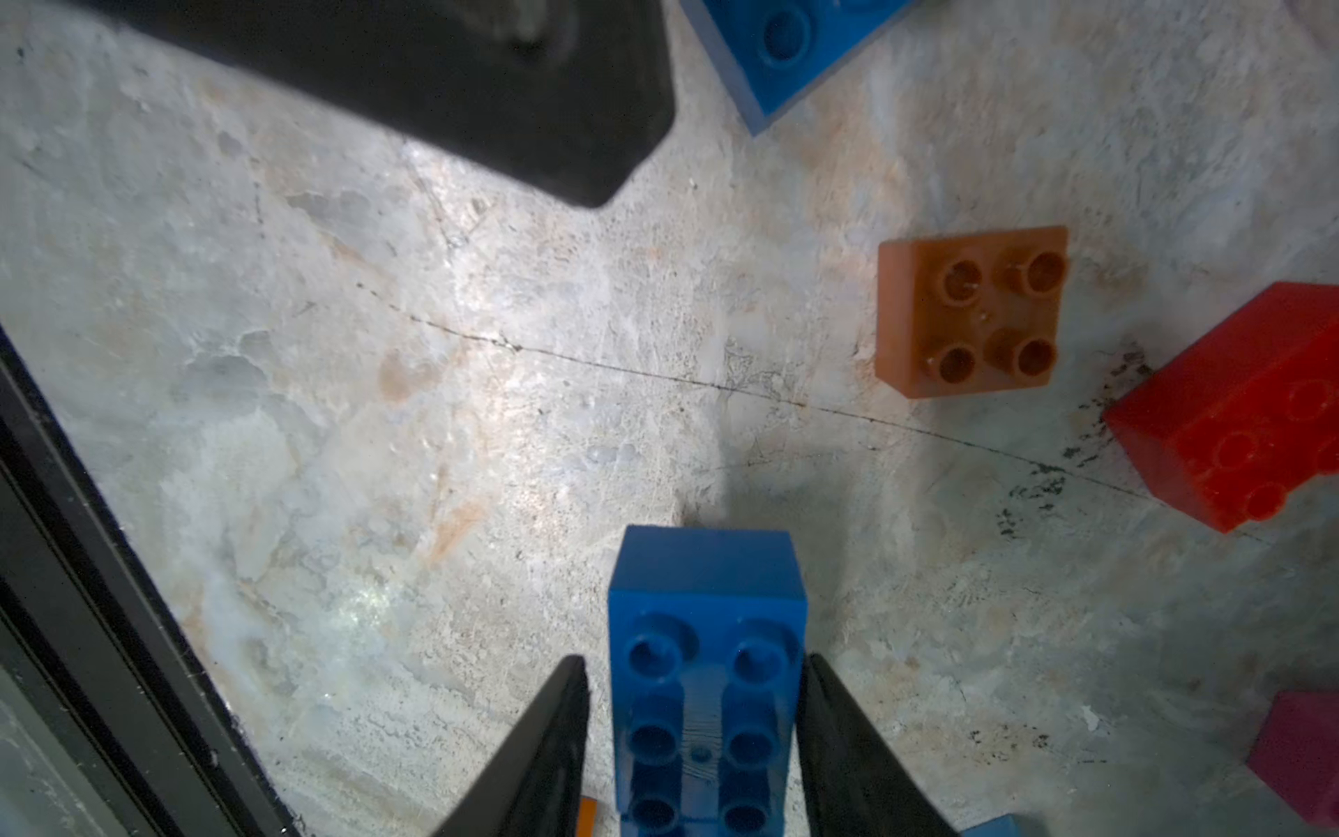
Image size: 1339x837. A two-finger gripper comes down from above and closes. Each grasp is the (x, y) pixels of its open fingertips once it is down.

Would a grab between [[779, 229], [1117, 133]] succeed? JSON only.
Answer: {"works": false, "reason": "slips"}

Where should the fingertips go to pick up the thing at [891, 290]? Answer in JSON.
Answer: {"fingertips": [[807, 348], [1093, 273]]}

